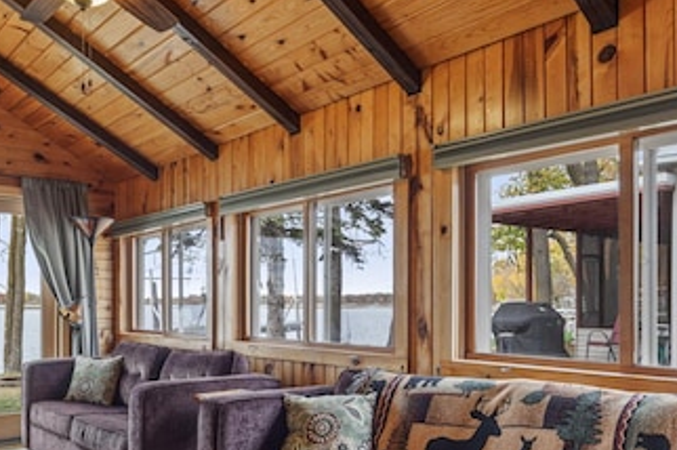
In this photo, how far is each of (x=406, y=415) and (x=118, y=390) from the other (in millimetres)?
2455

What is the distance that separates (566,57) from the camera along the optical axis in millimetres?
2952

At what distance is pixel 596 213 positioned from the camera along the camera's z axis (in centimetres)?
305

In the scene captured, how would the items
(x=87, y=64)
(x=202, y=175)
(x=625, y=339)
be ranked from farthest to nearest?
(x=202, y=175)
(x=87, y=64)
(x=625, y=339)

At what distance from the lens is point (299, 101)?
398cm

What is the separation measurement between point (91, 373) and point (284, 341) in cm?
142

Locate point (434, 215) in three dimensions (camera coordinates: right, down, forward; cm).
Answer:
(45, -3, 334)

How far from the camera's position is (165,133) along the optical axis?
4771mm

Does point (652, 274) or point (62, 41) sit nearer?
point (652, 274)

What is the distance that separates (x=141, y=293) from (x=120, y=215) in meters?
0.72

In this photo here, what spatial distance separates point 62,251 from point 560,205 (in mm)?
3861

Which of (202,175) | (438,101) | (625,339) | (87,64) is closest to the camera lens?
(625,339)

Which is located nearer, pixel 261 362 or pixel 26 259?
pixel 261 362

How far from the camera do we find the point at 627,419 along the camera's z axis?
2253 millimetres

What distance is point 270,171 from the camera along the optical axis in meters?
4.26

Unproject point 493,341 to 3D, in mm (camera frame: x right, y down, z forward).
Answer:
(722, 570, 3262)

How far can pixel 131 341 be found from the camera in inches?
206

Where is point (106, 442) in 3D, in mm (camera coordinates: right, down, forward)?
(-1291, 1210, 3417)

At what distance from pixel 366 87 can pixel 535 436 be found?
2.03 m

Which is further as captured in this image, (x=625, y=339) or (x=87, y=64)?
(x=87, y=64)

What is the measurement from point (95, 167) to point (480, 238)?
3.64 metres

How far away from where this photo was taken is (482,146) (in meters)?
3.14

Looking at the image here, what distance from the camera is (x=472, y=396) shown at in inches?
104
